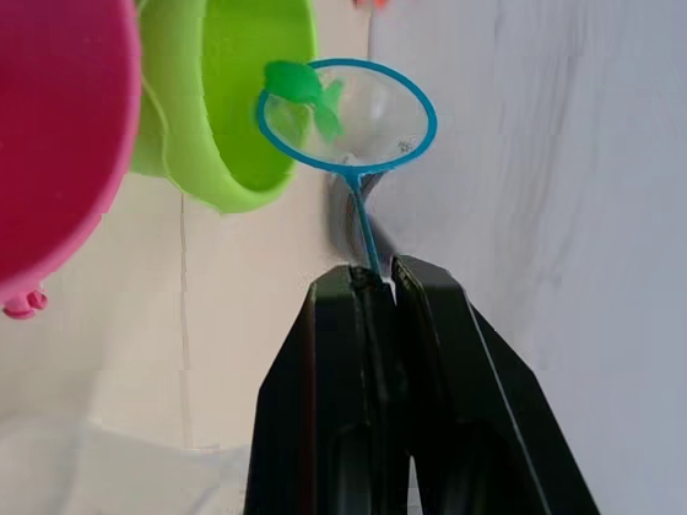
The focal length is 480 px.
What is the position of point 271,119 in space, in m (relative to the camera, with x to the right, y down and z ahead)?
(-0.028, -0.053, 0.186)

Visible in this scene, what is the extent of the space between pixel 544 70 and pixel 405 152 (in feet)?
1.632

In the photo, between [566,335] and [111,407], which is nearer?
[111,407]

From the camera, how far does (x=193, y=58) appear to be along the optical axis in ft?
0.609

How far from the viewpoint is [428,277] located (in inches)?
2.95

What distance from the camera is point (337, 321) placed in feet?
0.223

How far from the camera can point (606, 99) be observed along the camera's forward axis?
52.8cm

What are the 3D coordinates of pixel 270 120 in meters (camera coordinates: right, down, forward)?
(-0.028, -0.052, 0.186)

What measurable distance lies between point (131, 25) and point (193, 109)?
0.147 ft

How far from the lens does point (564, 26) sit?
559 mm

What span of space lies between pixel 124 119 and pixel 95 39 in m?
0.024

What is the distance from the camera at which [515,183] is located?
652 mm

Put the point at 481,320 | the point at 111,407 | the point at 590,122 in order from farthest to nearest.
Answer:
the point at 590,122, the point at 111,407, the point at 481,320

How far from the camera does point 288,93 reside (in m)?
0.191

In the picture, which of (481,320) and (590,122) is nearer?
(481,320)

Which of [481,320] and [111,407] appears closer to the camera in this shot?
[481,320]

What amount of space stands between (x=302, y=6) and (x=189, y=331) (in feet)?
0.781

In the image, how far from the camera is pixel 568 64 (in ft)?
1.814

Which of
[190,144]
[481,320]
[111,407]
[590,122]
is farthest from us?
[590,122]

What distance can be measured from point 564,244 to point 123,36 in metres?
0.572

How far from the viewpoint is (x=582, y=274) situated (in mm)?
601

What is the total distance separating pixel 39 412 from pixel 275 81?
0.203 meters

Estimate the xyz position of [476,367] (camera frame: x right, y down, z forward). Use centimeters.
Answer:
(1.7, 1.4, 6.1)
